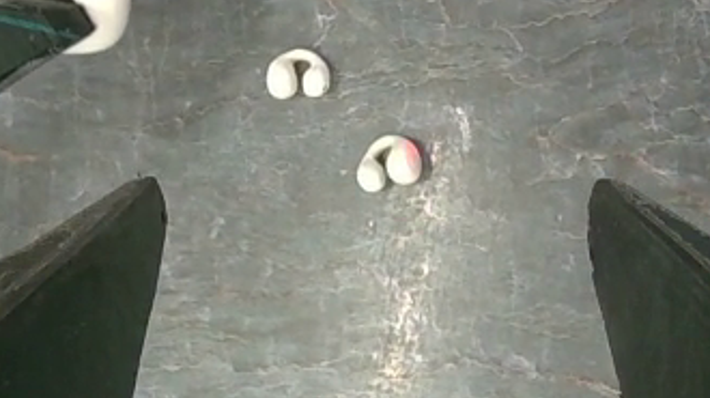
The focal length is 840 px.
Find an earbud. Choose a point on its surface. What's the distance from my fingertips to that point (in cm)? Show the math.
Where the fingertips would meet: pixel (374, 199), depth ≈ 14.9 cm
Earbud: pixel (300, 69), depth ≈ 37.4 cm
Forward = object depth - fingertip depth = 37.4 - 14.9 = 22.5 cm
Right of the fingertips ≈ -3.6 cm
Down from the fingertips ≈ -2.6 cm
Total distance = √(forward² + right² + down²) = √(22.5² + (-3.6)² + (-2.6)²) = 22.9 cm
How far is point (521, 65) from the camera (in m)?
0.343
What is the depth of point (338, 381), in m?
0.355
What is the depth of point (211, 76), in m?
0.394
